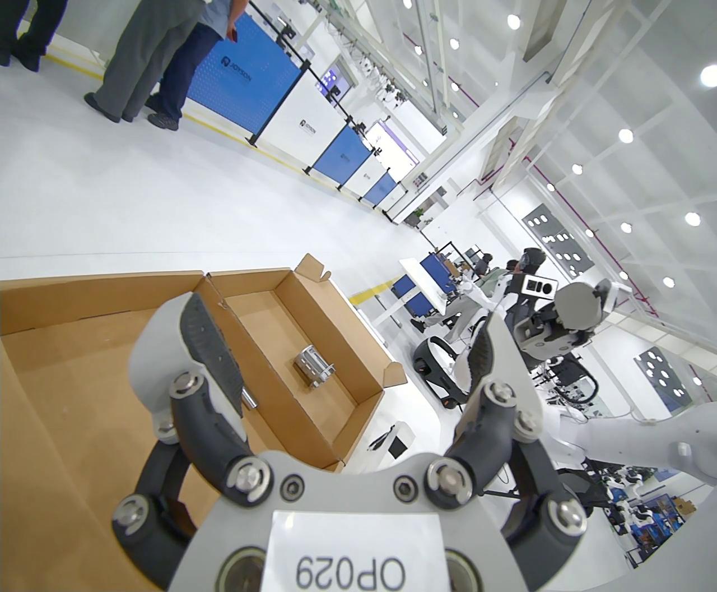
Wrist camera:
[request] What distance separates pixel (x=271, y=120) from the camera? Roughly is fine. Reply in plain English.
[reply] The depth of pixel (x=271, y=120) is 3.2m.
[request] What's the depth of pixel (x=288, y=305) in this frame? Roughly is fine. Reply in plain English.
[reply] Seen from the camera, pixel (x=288, y=305) lies at a depth of 0.6m.
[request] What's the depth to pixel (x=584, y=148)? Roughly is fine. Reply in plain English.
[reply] The scene depth at pixel (x=584, y=148) is 4.4m.
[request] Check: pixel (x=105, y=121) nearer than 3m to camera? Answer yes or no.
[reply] Yes.
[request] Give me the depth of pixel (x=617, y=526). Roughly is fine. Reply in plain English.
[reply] Seen from the camera, pixel (x=617, y=526) lies at a depth of 4.1m.
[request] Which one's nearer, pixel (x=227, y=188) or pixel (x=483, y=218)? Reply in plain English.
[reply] For pixel (x=227, y=188) versus pixel (x=483, y=218), closer to the camera is pixel (x=227, y=188).
